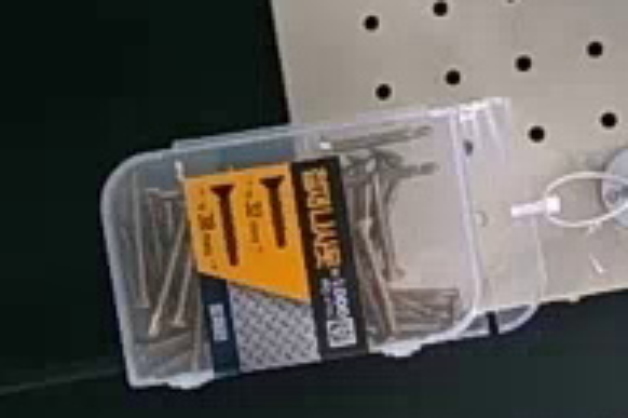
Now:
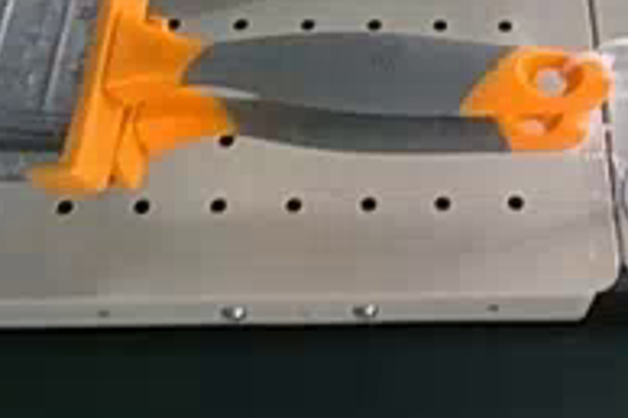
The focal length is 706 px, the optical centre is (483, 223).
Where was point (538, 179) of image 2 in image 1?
out of view
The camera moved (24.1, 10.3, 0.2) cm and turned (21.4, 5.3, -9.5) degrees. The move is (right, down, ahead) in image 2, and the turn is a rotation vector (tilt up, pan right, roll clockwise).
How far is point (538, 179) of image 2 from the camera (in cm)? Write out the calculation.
Match in image 1: out of view, so can't triangulate
Depth by eye ≈ 28.6 cm
